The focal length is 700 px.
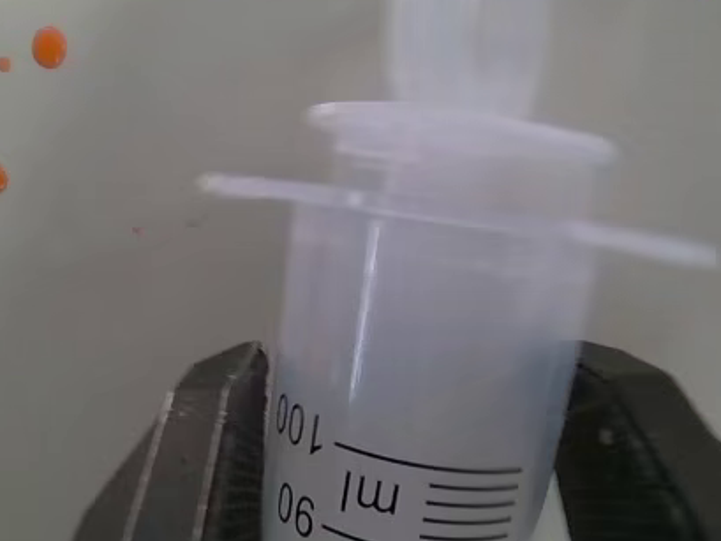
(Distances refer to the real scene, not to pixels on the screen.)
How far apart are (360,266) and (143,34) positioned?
5.7 centimetres

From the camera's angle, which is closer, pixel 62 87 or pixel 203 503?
pixel 203 503

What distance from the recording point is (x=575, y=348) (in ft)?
0.28

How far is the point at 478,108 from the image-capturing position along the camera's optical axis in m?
0.09

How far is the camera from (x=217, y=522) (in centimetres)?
6.3

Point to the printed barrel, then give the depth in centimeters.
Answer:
(423, 460), 7.9 centimeters

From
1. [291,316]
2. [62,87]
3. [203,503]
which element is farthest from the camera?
[62,87]

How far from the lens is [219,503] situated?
0.07 metres

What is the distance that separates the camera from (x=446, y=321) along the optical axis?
0.257 feet

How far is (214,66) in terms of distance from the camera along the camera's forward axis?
104 millimetres

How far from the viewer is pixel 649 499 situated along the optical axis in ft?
0.22

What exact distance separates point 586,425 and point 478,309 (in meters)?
0.02

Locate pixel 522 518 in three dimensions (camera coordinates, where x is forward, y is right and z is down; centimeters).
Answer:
(8.6, 2.0, 3.1)

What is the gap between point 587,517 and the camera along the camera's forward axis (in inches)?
3.13

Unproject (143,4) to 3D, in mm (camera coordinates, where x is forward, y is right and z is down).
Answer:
(107, -33, -41)

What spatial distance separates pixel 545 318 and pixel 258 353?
36 mm

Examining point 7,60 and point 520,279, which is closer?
point 520,279
